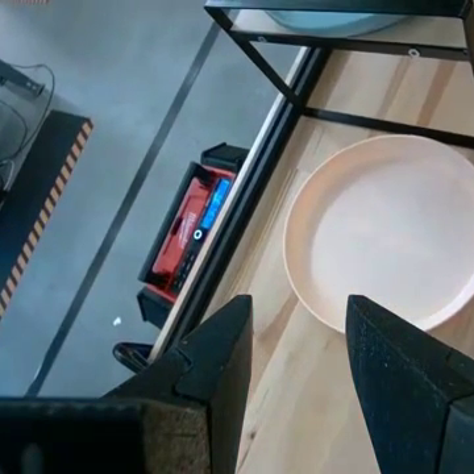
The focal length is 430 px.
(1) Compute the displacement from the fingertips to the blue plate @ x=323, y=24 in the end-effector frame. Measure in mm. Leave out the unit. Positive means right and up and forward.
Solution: 28, 95, 226
